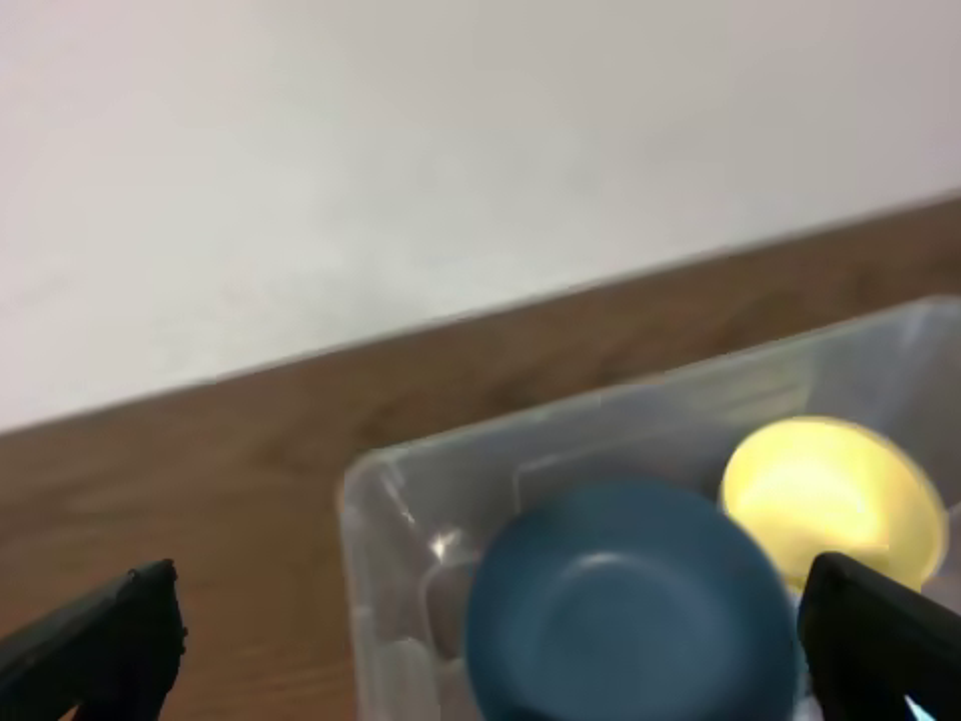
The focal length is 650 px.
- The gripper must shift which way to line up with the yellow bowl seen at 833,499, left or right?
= right
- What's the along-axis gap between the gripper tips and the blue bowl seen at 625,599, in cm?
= 21.2
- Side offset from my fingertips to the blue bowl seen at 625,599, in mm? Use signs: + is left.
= -88
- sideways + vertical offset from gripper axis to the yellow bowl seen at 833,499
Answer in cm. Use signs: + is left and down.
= (-22.2, 18.2)
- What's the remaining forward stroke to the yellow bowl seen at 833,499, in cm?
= 25.3
